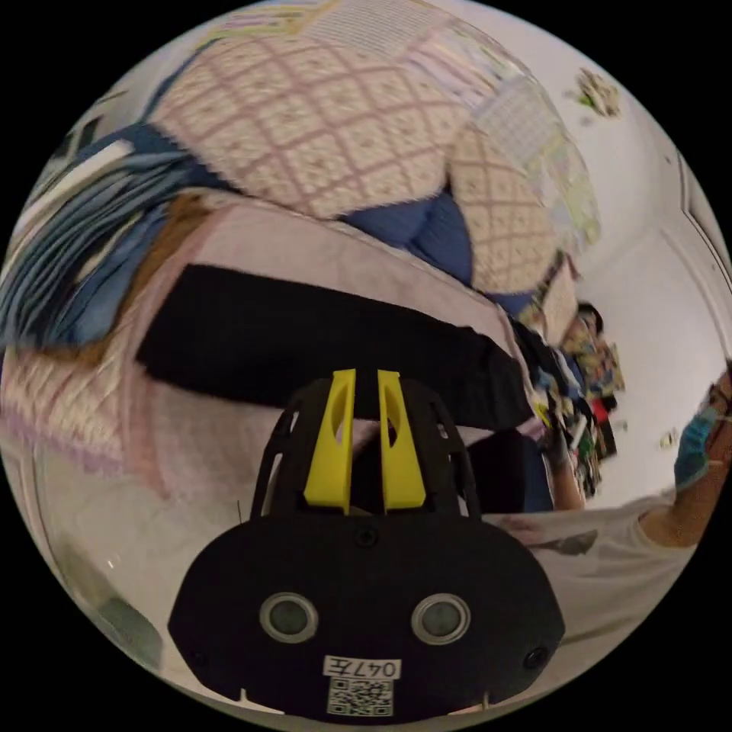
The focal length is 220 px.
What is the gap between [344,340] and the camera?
0.47 m

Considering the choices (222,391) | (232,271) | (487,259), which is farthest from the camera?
(487,259)

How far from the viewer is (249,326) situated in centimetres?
36.1

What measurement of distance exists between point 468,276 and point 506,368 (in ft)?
1.93

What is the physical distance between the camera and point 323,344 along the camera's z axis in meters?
0.44

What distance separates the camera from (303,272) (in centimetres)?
51.1

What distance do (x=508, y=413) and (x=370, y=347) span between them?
0.66 m

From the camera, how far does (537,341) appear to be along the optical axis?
120.1 cm

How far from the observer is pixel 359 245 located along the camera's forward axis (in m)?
0.73

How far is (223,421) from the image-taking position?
29.1 cm

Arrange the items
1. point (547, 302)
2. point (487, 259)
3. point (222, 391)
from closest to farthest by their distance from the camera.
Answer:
point (222, 391)
point (487, 259)
point (547, 302)

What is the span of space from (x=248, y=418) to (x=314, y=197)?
0.74 m

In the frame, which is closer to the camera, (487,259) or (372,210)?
(372,210)

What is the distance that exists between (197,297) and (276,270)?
0.21 meters

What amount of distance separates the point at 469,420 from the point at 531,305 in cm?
160.5

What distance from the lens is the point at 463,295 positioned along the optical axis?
1.08 m

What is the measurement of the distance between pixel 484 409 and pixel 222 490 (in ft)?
2.53

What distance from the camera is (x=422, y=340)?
2.006 feet

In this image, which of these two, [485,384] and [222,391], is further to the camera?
[485,384]

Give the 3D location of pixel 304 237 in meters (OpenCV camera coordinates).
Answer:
(-0.197, -0.421, 0.582)

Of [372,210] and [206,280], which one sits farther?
[372,210]

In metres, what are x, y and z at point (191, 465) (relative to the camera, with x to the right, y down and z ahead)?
(-0.266, 0.140, 0.240)

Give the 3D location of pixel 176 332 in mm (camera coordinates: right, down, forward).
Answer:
(-329, -68, 279)
